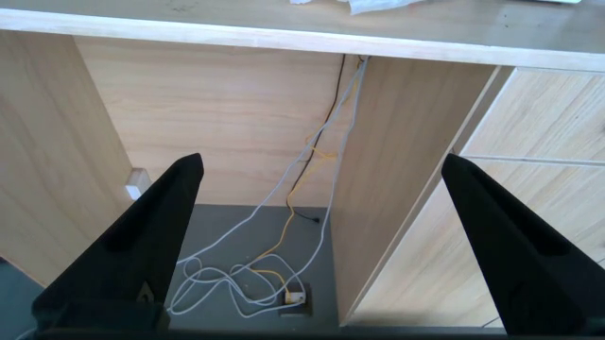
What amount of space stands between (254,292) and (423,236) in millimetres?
712

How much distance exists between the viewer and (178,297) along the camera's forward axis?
107.5 cm

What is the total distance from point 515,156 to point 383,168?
0.29 m

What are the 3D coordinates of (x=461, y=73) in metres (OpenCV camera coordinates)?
(0.199, -0.133, 0.404)

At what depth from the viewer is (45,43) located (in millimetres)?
707

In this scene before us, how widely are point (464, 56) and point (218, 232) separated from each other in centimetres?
108.3

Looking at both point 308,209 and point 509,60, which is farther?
point 308,209

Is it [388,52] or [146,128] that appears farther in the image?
[146,128]

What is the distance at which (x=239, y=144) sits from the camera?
1052mm

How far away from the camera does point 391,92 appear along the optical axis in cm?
64.7

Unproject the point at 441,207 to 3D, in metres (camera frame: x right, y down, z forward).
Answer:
(0.213, 0.046, 0.497)

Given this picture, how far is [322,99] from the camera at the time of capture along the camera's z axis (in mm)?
917

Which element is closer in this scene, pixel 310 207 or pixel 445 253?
pixel 445 253

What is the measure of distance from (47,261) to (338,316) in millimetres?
824

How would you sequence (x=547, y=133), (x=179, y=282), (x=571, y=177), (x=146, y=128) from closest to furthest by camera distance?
(x=547, y=133), (x=571, y=177), (x=146, y=128), (x=179, y=282)

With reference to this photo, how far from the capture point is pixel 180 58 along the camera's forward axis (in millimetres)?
828

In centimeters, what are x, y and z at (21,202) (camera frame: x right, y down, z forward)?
(-59.1, 5.0, 66.7)

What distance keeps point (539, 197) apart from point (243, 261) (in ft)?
3.03

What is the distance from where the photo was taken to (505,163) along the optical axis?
42.2cm

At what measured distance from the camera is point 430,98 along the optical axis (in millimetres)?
485

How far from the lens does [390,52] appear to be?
289mm

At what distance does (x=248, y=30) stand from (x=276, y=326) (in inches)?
38.88

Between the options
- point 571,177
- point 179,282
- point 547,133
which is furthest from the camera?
point 179,282
